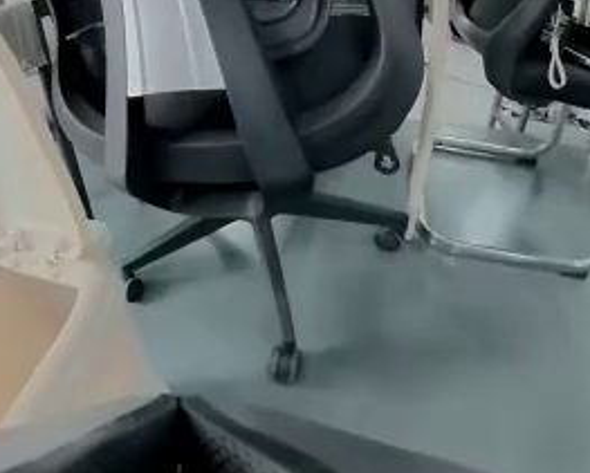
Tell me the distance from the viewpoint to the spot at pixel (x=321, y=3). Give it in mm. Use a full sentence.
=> The camera is separated from the spot at pixel (x=321, y=3) by 330 millimetres.
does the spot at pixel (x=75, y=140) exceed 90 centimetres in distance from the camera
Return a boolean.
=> false
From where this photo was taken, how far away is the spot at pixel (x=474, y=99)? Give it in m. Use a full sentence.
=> The z-distance from the camera to the spot at pixel (x=474, y=99) is 1.822 metres.
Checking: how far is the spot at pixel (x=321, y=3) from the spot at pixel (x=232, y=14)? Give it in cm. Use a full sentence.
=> The real-world distance between the spot at pixel (x=321, y=3) and the spot at pixel (x=232, y=14) is approximately 11.8 centimetres.
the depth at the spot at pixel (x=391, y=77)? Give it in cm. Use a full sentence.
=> From the lens, the spot at pixel (x=391, y=77) is about 33.5 centimetres away.
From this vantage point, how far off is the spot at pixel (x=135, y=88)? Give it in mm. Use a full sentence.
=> In this image, the depth of the spot at pixel (x=135, y=88) is roughly 295 millimetres.
